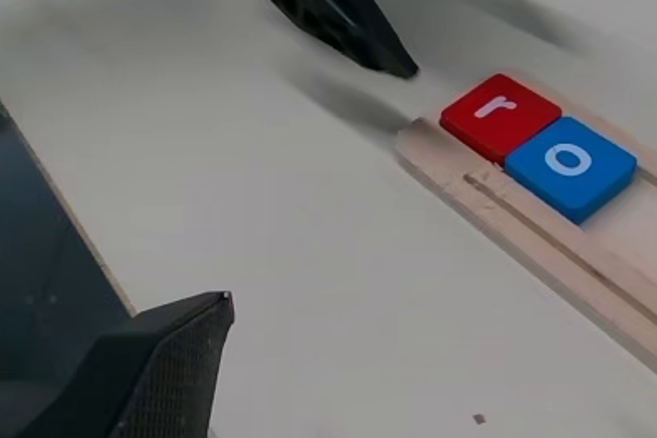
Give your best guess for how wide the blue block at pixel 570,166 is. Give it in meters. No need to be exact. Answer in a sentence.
The span of the blue block at pixel 570,166 from edge to edge is 0.03 meters.

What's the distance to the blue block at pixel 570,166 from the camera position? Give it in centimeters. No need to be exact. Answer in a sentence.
The camera is separated from the blue block at pixel 570,166 by 21 centimeters.

